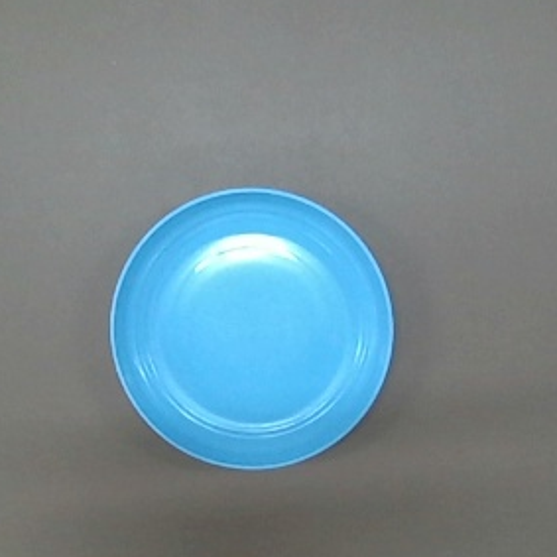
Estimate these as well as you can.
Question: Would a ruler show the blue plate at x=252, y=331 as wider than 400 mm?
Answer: no

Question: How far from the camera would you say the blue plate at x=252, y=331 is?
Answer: 0.556 m

